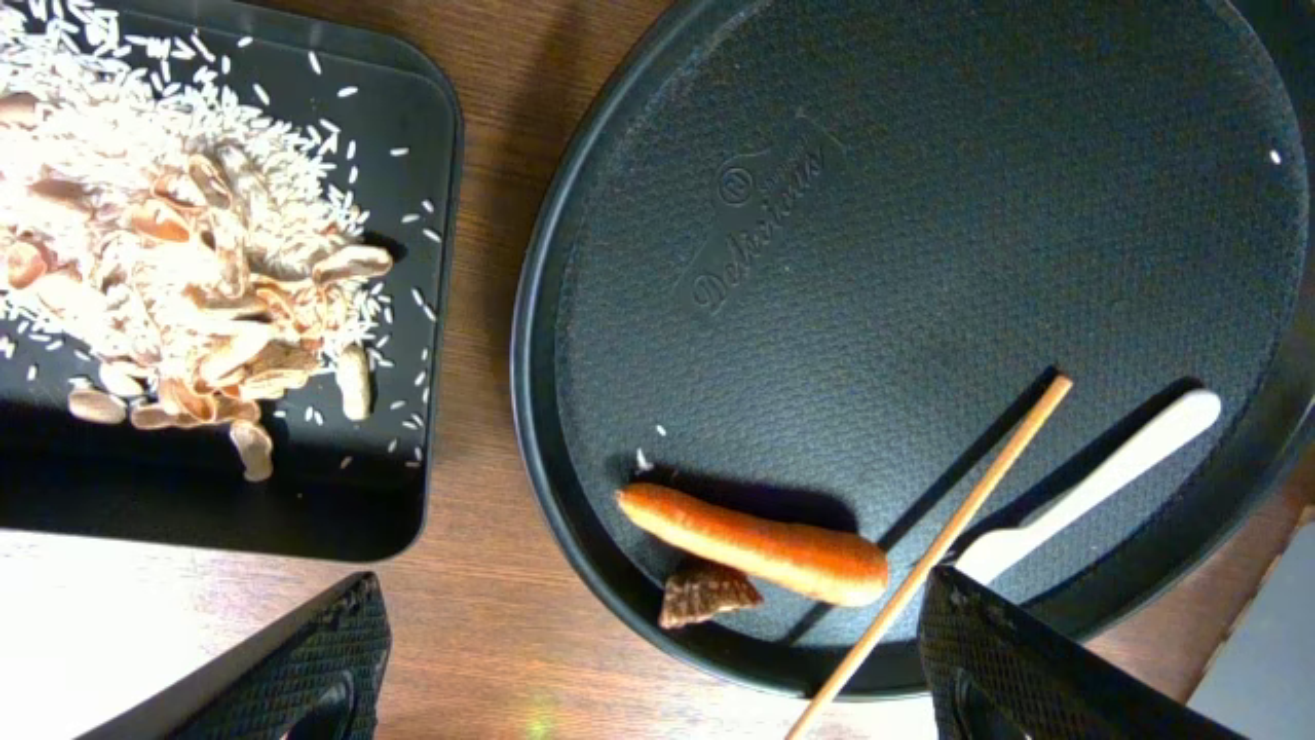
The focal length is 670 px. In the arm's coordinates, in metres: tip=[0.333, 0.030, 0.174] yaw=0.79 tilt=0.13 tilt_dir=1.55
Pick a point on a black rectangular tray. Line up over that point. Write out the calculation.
Black rectangular tray: pixel (245, 512)
Spot straight below the gripper: (614, 292)
Error right in the image ~ -0.147 m
Error up in the image ~ -0.082 m
Image right, in the arm's axes = (cos(yaw), sin(yaw)) = (cos(0.79), sin(0.79)) = (0.704, 0.710)
Image up, in the arm's axes = (-sin(yaw), cos(yaw)) = (-0.710, 0.704)
Move = error right * image right + error up * image up = -0.147 * (0.704, 0.710) + (-0.082) * (-0.710, 0.704) = (-0.045, -0.162) m
Goal = tip + move = (0.333, 0.030) + (-0.045, -0.162) = (0.288, -0.132) m
Distance to move = sqrt((-0.045)**2 + (-0.162)**2) = 0.168 m
Lined up already (within 0.02 m)? 0.168 >= 0.02, so no
